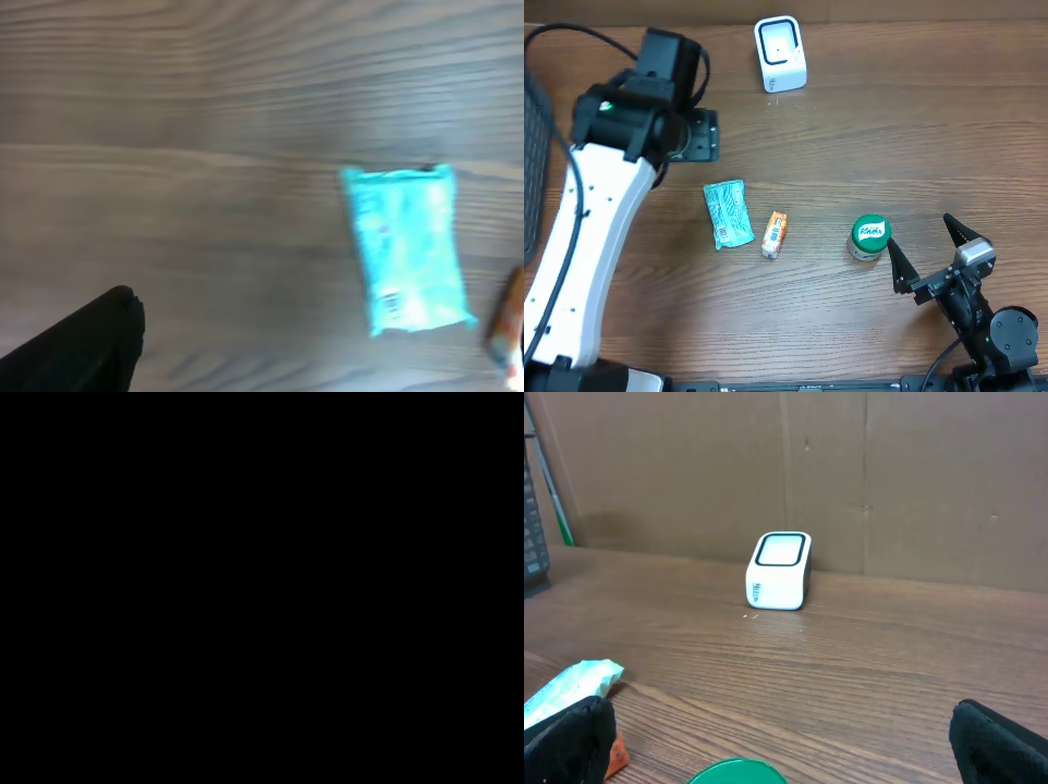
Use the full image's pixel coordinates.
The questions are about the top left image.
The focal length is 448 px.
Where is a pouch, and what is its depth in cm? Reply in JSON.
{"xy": [409, 250], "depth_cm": 31.5}
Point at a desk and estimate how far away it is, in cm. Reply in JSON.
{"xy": [292, 44], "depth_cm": 34.9}
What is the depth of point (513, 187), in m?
0.335
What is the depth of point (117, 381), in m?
0.080
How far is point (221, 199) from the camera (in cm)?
35.3
